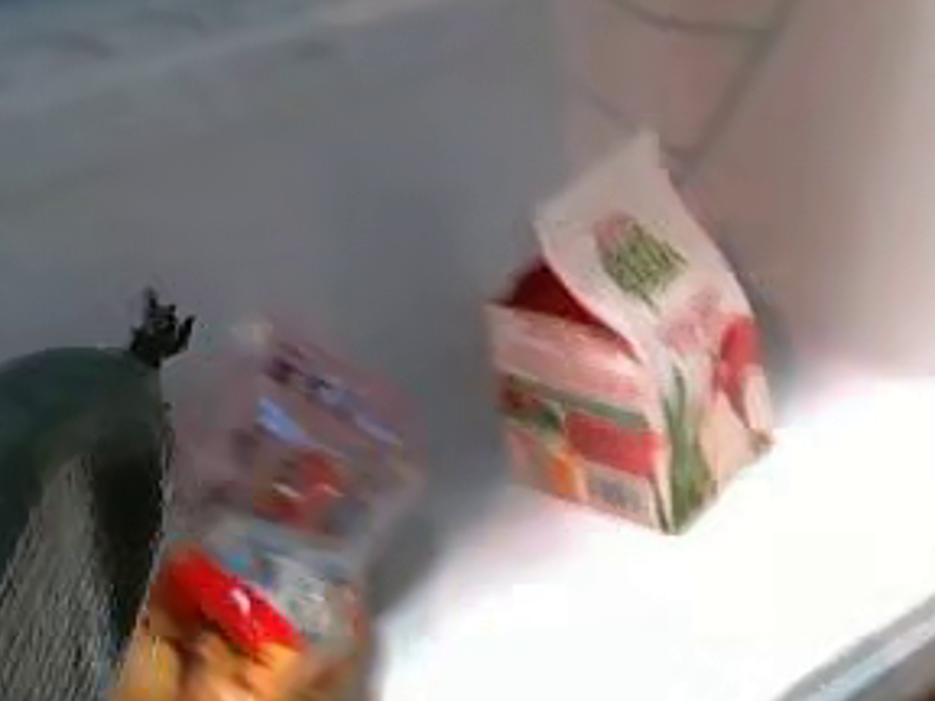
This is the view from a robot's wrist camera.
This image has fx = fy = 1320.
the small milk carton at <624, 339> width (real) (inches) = 3.5
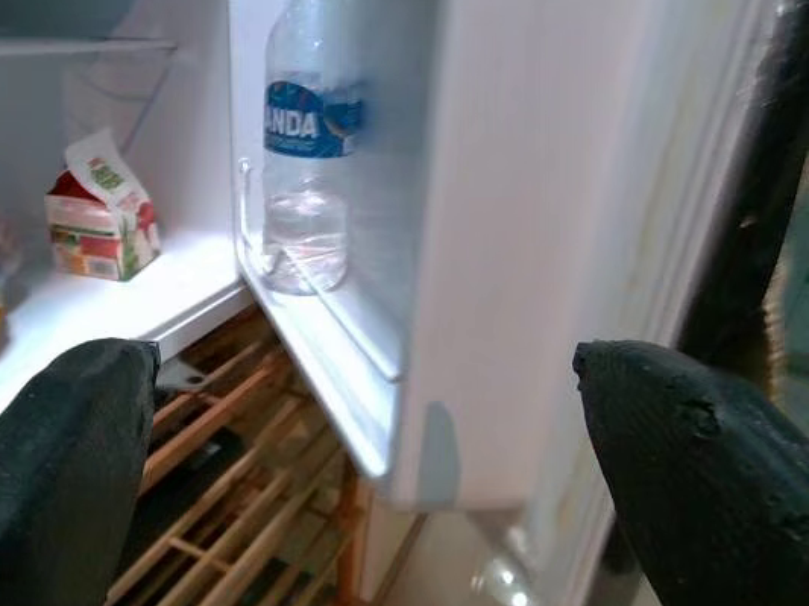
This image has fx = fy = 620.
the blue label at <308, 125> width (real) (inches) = 1.6
